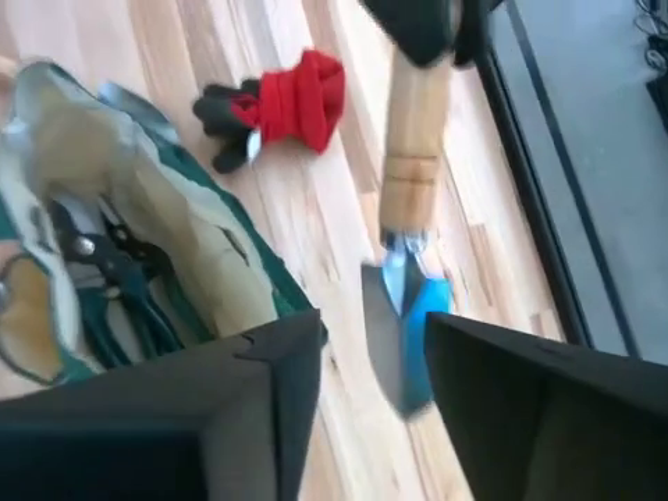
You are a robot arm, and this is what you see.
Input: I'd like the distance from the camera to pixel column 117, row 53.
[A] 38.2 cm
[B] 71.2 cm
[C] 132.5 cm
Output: A
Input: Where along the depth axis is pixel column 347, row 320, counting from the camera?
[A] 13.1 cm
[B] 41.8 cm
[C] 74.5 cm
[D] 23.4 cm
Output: B
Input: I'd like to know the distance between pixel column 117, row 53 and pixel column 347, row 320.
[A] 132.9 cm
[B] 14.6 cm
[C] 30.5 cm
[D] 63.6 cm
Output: C
